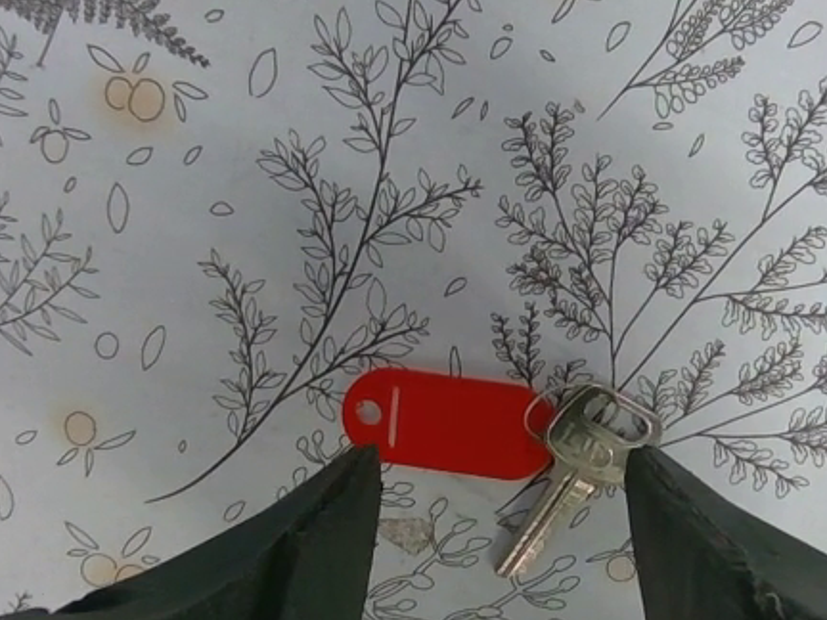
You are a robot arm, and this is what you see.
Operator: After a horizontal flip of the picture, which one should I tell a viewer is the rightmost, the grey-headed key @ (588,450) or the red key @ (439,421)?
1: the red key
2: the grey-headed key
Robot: 1
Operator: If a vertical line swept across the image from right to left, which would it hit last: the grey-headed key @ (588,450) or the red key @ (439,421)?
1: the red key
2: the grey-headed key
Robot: 1
